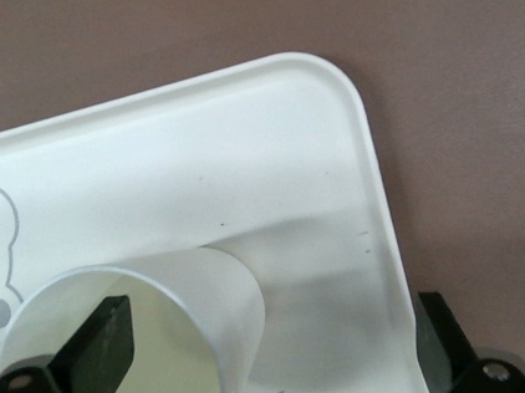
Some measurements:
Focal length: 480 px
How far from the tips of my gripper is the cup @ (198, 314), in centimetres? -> 2.6
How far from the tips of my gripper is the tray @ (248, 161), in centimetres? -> 7.6
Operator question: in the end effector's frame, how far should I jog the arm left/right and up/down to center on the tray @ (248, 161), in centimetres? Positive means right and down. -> -1.5, -3.6
